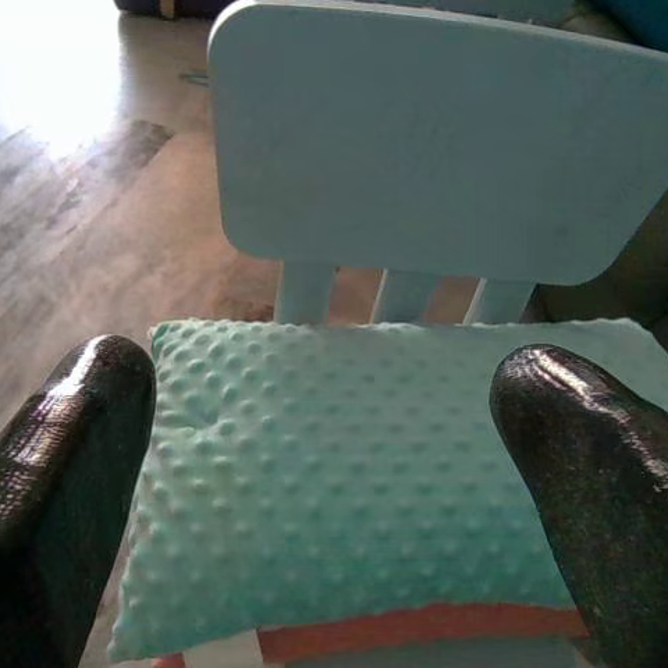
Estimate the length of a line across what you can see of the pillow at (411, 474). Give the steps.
Real size ≈ 21.9 cm
Edges: (410, 324), (412, 608)
Apparent size = √((412 - 410)² + (608 - 324)²) = 284 px
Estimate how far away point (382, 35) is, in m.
0.377
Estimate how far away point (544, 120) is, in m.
0.420
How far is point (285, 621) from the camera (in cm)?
35.7
